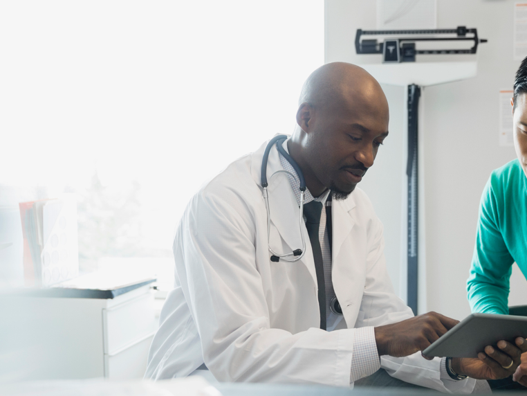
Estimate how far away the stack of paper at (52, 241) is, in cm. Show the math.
Opposite edges: (47, 198), (53, 284)
Actual span ≈ 34.8 cm
Apparent span = √((53 - 47)² + (284 - 198)²) = 86 px
Focal length ≈ 540 px
Depth = focal length · actual span / apparent span = 540 · 34.8 / 86 = 218.5 cm
